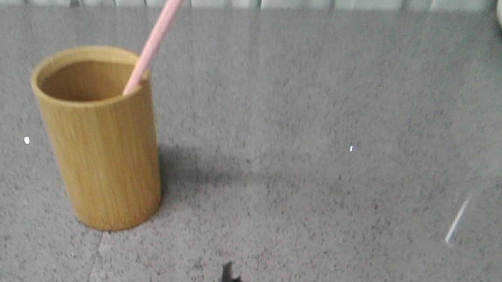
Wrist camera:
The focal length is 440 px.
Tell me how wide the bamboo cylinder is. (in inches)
3.1 in
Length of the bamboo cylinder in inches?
5.8 in
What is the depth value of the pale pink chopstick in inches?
11.8 in
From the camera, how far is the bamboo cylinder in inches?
12.0 in
